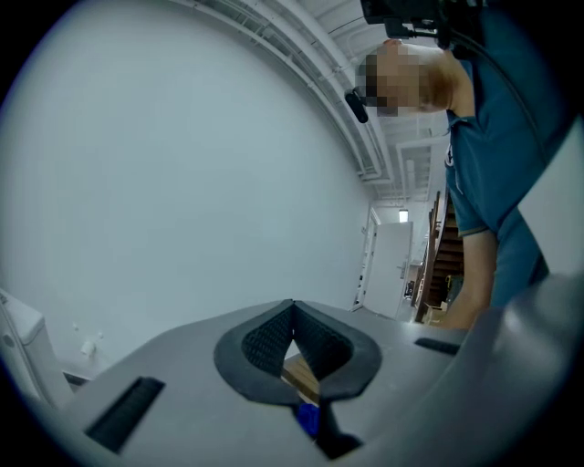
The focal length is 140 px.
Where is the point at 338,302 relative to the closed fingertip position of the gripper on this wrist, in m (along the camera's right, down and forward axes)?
(0.657, 0.933, 1.685)

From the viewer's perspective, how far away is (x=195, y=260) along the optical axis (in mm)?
583

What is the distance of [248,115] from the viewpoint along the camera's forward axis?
26.95 inches

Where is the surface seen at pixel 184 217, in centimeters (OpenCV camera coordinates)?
(-49.3, -7.3, 53.7)

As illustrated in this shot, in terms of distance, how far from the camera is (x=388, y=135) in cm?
140.6

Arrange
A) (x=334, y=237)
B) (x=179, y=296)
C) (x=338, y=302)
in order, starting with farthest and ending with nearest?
(x=338, y=302) > (x=334, y=237) > (x=179, y=296)

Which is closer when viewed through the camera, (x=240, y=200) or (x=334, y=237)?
(x=240, y=200)

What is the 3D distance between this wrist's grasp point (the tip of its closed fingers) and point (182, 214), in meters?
0.672

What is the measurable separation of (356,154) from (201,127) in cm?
170.7

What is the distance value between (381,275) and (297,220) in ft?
8.940

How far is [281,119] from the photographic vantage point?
860mm

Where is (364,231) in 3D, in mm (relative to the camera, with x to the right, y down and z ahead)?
(1291, -41, 2303)

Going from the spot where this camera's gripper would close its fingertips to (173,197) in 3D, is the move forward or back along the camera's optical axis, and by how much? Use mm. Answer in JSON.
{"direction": "forward", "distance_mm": 384}

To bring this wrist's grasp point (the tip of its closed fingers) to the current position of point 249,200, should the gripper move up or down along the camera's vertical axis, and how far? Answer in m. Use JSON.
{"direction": "up", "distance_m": 0.246}

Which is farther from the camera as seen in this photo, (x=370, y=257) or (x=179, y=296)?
(x=370, y=257)

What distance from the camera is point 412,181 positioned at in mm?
1725

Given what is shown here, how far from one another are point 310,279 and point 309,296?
184 mm

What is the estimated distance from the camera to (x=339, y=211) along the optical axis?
1.558 meters

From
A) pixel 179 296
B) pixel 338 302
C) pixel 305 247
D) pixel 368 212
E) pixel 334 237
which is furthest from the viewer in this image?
pixel 368 212

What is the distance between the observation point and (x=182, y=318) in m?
0.526

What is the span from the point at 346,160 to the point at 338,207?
2.324 ft

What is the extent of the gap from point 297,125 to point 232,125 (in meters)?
0.602

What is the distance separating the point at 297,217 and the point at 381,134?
134.3cm

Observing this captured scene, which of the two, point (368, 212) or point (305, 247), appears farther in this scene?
point (368, 212)

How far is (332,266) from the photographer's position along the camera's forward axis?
153.0cm

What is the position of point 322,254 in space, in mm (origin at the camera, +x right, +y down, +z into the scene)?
(301, 206, 1349)

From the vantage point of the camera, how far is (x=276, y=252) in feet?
3.068
